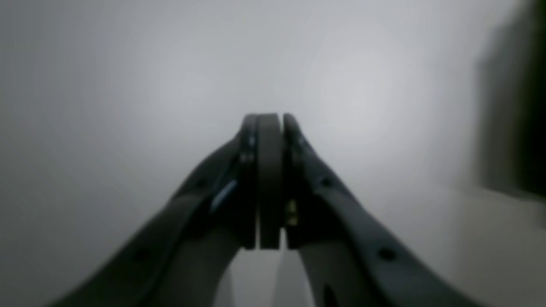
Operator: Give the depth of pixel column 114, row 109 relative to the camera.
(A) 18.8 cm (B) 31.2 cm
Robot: (A)
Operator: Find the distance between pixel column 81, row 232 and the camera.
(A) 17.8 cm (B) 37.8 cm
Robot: (A)
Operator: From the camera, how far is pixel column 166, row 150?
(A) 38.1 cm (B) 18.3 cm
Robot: (B)
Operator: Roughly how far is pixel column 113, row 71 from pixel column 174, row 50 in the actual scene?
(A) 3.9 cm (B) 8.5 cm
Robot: (A)
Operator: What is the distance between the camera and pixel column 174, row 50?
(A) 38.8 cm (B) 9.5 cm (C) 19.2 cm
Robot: (C)
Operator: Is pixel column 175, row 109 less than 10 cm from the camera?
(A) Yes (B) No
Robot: (B)
